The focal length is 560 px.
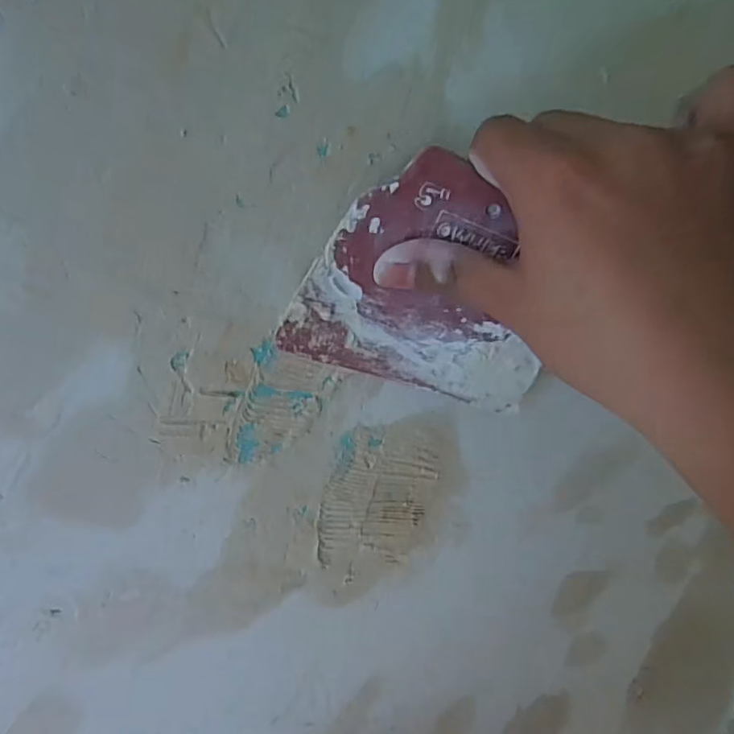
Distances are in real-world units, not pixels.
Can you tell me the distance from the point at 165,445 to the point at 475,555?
0.207m

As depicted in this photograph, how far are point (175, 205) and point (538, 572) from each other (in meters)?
0.323

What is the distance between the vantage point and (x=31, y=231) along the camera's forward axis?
197mm

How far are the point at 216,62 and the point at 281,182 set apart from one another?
47mm

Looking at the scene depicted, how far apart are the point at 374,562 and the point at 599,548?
0.569ft

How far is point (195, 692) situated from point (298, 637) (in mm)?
59

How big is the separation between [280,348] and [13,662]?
0.186 meters

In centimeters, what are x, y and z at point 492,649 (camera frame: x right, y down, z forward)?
(8.8, 19.7, 39.0)

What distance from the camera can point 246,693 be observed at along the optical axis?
31.3 cm

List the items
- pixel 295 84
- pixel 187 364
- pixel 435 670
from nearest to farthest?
1. pixel 295 84
2. pixel 187 364
3. pixel 435 670

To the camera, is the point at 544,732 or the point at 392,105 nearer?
the point at 392,105

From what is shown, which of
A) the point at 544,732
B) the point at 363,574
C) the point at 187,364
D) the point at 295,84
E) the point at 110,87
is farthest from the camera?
the point at 544,732

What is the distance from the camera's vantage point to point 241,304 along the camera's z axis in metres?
0.236

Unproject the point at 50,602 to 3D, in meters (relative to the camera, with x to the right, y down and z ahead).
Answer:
(-0.140, 0.104, 0.247)

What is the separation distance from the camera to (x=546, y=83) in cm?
25.2

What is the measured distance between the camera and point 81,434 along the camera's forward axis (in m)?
0.228

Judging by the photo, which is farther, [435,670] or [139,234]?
[435,670]

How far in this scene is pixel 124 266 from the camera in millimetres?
213

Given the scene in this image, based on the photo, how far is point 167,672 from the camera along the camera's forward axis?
28.4cm

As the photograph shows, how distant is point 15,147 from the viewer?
0.615 feet

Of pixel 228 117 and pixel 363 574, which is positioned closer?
pixel 228 117

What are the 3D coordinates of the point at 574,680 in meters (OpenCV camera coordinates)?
(0.164, 0.249, 0.443)

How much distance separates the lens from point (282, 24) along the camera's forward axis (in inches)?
8.08
